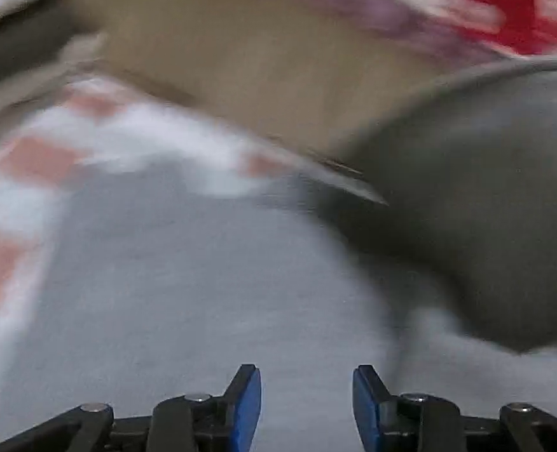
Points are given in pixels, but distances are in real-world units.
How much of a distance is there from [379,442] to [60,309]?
0.205 m

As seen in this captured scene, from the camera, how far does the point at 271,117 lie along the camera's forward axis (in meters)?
0.586

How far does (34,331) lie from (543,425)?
0.766ft

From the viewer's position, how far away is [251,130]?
59.4cm

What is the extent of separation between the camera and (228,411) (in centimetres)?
10.5

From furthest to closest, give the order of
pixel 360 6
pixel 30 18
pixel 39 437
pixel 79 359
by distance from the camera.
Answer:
pixel 360 6 > pixel 30 18 > pixel 79 359 > pixel 39 437

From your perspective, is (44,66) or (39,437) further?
(44,66)

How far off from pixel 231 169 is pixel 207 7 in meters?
0.215

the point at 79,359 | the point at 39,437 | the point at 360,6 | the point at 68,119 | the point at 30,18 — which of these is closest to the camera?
the point at 39,437

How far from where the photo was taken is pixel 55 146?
35.6 cm

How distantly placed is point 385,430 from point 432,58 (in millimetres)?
534

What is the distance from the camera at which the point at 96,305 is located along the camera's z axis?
0.841 ft

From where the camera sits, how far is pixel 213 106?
1.892ft

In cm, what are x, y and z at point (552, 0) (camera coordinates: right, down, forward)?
(34.1, -30.1, 49.1)

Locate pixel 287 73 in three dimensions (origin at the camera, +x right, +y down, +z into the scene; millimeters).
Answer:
(10, -184, 558)

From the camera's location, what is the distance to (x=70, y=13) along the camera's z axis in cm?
34.3

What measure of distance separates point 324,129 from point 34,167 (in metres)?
0.369

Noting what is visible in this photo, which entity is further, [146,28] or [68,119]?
[146,28]

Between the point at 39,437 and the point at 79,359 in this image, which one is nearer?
the point at 39,437

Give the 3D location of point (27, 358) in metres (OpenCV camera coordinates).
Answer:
(-0.127, 0.063, 0.210)

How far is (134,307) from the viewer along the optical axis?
26.7 centimetres

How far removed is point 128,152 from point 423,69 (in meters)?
0.362

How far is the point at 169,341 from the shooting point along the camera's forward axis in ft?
0.841
